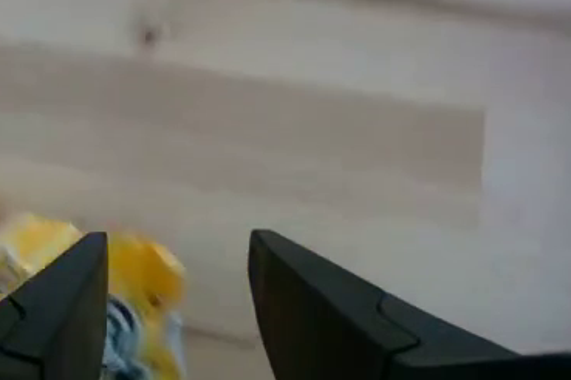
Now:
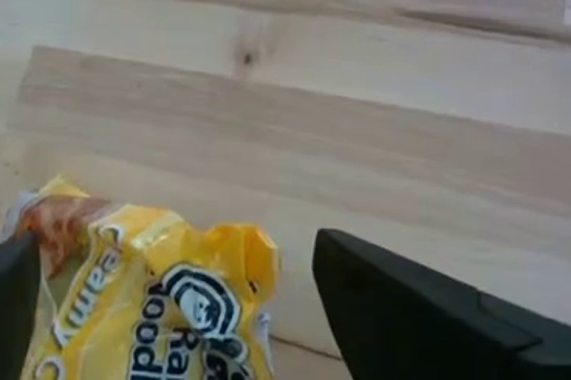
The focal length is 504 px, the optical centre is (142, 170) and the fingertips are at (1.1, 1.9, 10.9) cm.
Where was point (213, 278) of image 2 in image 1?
[116, 299]
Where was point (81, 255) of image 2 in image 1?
out of view
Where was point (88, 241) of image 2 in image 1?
out of view
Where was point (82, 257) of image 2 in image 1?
out of view
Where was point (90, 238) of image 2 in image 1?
out of view
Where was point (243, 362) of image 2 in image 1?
out of view
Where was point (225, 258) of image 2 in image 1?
[125, 277]
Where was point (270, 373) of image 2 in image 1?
out of view
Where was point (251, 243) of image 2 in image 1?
[150, 261]
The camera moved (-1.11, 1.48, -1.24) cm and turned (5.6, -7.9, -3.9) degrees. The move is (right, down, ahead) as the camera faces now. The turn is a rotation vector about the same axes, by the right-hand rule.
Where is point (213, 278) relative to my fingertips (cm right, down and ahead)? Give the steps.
Same point in image 1: (116, 299)
Lens distortion: small
Corrected for the turn = (116, 299) rotated by (-5.6, 7.9, 3.9) degrees = (175, 353)
Disparity in y = 353 - 278 = 75 px
Pixels from centre = 353 - 170 = 183 px
Depth = (focal length * move down - pixels from centre * move ahead) / disparity = (504 * 1.48 - 183 * (-1.24)) / 75 = (745.92 - (-226.92)) / 75 = 972.84 / 75 = 13.0 cm
Right of the camera = (x - centre x) * depth / focal length = (213 - 142) * 13.0 / 504 = 1.8 cm
Down from the camera = (y - centre y) * depth / focal length = (278 - 170) * 13.0 / 504 = 2.8 cm
From the fingertips = (right, down, depth) - fingertips = (1.8, 2.8, 13.0) - (1.1, 1.9, 10.9) = (0.7, 0.9, 2.1) cm
If I closed now, would that point be between the fingertips? no
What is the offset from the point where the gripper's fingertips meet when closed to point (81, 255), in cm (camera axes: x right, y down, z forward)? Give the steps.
Same point in image 1: out of view, so can't triangulate
Estimated depth: about 14.7 cm
Right of the camera = (x - centre x) * depth / focal length = (81 - 142) * 14.7 / 504 = -1.8 cm
Down from the camera = (y - centre y) * depth / focal length = (255 - 170) * 14.7 / 504 = 2.5 cm
From the fingertips = (right, down, depth) - fingertips = (-1.8, 2.5, 14.7) - (1.1, 1.9, 10.9) = (-2.9, 0.6, 3.8) cm
If I closed now, would that point be between the fingertips? no
